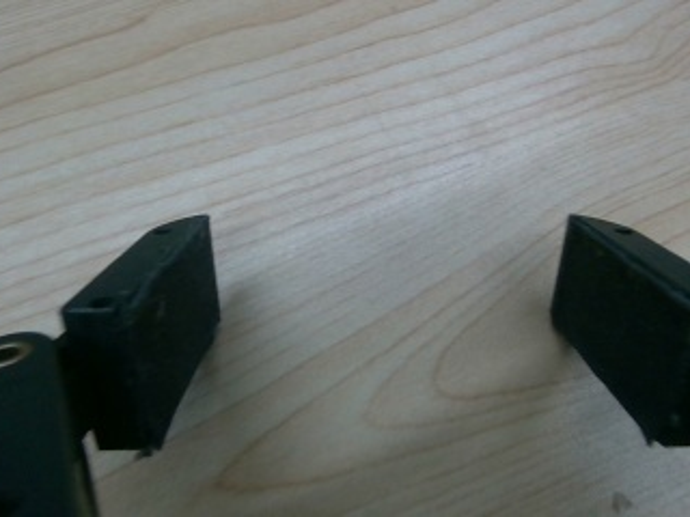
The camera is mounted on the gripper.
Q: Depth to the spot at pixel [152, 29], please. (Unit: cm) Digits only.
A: 14
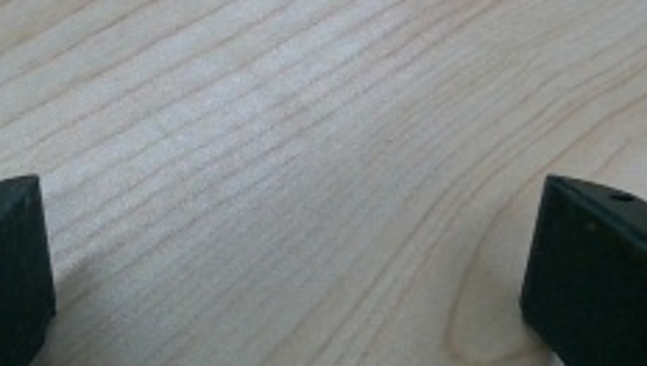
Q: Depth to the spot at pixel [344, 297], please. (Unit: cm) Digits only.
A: 10
